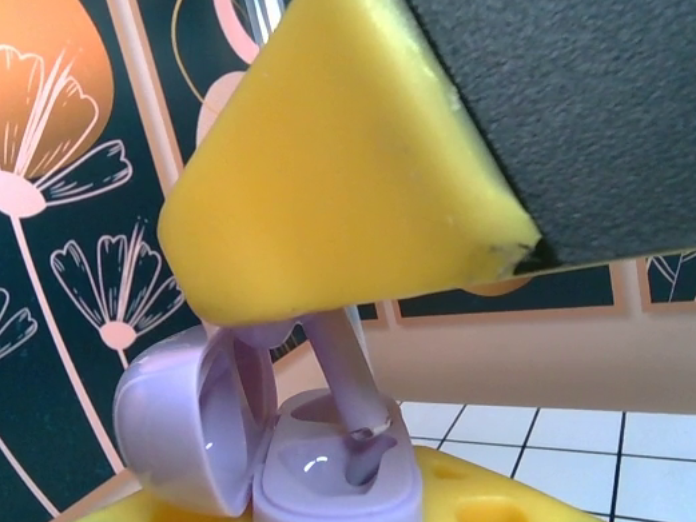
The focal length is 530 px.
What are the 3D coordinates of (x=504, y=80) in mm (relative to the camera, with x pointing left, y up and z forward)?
(-13, 15, 46)

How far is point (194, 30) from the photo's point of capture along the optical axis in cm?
69.8

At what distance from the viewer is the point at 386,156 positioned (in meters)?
0.048

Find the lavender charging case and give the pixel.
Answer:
(338, 491)

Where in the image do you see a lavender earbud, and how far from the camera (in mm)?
[343,379], 77 mm

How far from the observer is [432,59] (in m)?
0.046

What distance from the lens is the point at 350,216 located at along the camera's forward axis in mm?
50

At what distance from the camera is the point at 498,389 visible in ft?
2.591

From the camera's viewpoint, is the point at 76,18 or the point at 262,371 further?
the point at 76,18

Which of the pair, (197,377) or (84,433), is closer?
(197,377)

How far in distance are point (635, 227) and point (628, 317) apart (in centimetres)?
72.0

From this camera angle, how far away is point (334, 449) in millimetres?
71

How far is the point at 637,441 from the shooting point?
0.577m

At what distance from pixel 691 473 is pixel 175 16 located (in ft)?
2.540

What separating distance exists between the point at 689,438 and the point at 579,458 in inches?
4.56

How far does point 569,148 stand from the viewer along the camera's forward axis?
47mm

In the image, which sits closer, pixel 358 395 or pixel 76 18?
pixel 358 395

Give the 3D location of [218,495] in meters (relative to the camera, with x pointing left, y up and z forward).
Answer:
(0.015, -0.027, 0.059)

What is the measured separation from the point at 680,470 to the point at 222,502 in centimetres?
59.9
